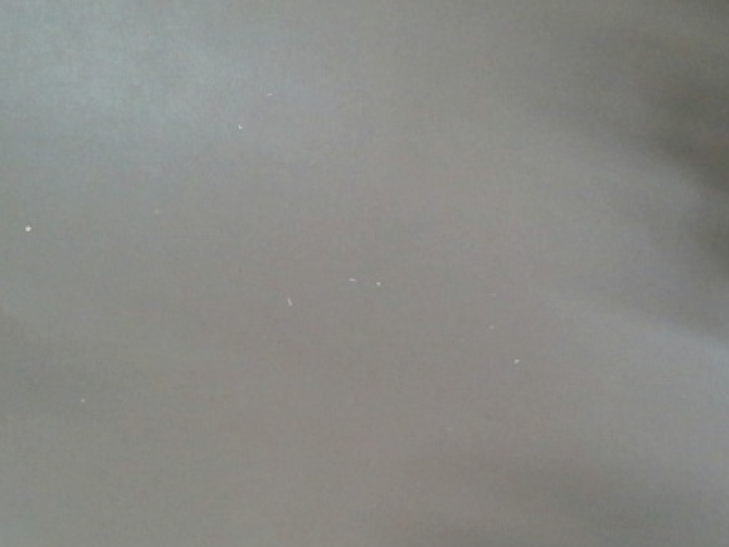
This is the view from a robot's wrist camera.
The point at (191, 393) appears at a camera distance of 58.9 centimeters.
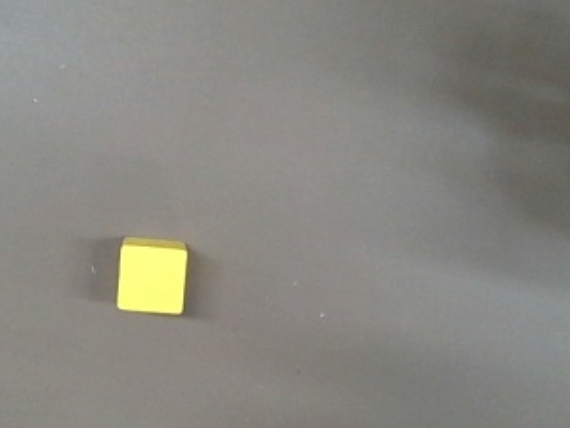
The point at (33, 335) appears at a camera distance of 55.1 centimeters.
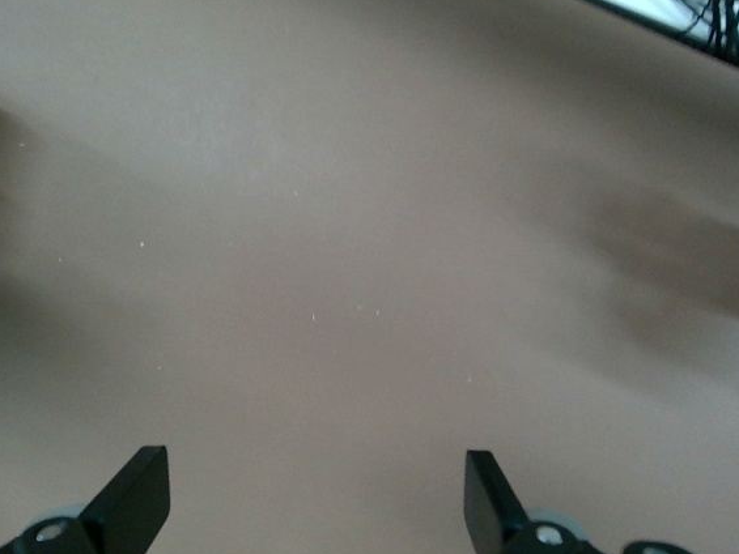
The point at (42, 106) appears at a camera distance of 58.3 centimeters.
